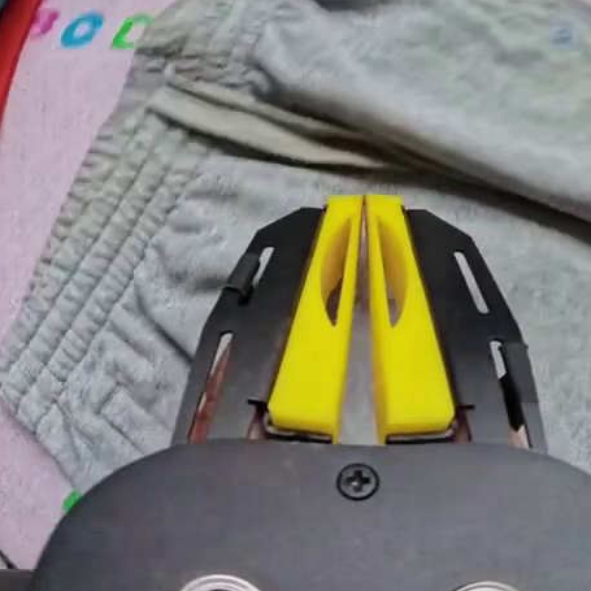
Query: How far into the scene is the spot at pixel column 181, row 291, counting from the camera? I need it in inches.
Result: 8.7 inches.
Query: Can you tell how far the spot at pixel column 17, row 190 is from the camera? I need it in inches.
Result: 9.4 inches.
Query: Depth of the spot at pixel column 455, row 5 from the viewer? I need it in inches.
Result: 9.3 inches.
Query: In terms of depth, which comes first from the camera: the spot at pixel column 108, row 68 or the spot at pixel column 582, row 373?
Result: The spot at pixel column 582, row 373.
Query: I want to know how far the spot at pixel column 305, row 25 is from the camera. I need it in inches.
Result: 8.8 inches.
